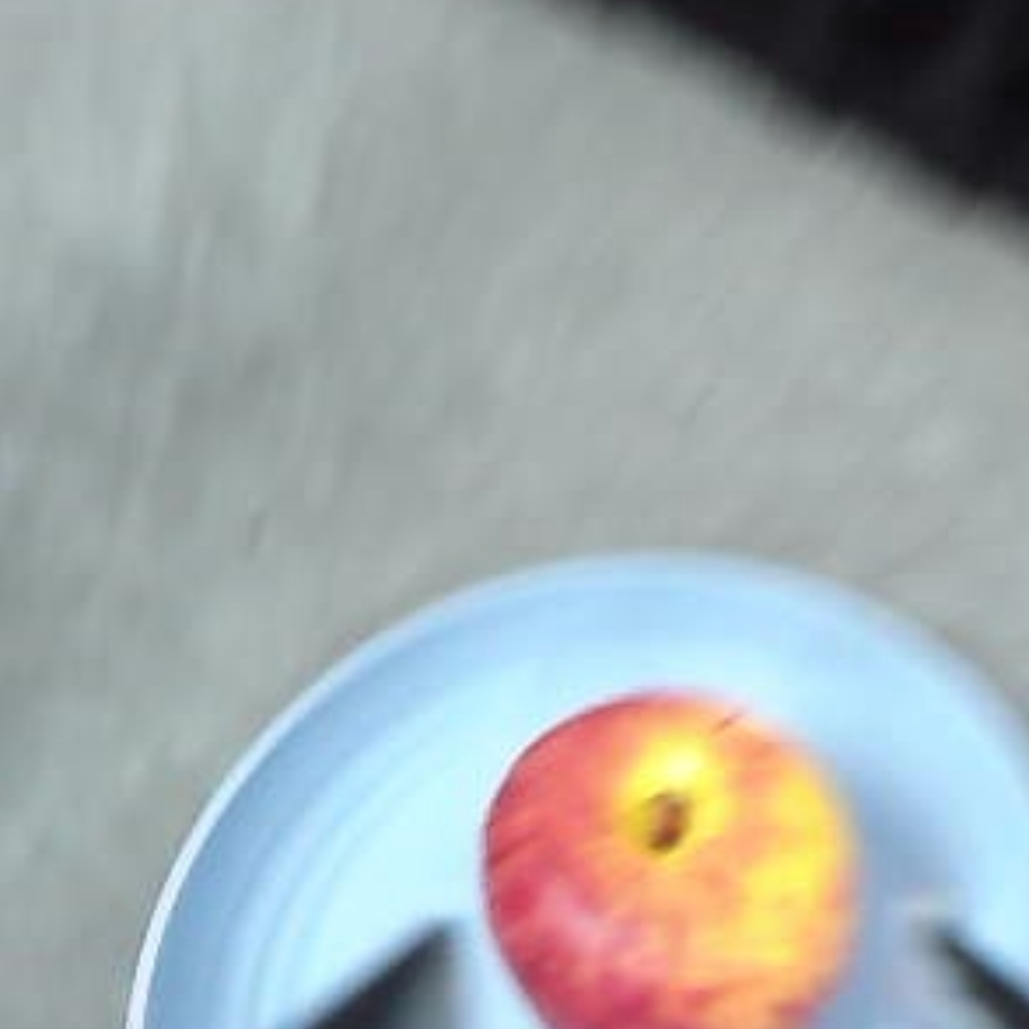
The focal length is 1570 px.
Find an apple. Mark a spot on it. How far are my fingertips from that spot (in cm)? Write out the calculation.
Where the fingertips would meet: pixel (695, 957), depth ≈ 13.4 cm
Apple: pixel (663, 841), depth ≈ 28.8 cm
Forward = object depth - fingertip depth = 28.8 - 13.4 = 15.4 cm
Right of the fingertips ≈ -0.6 cm
Down from the fingertips ≈ 0.9 cm
Distance = √(forward² + right² + down²) = √(15.4² + (-0.6)² + 0.9²) = 15.4 cm
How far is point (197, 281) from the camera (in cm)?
47.4
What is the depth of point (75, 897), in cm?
38.0
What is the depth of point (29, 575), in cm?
42.9
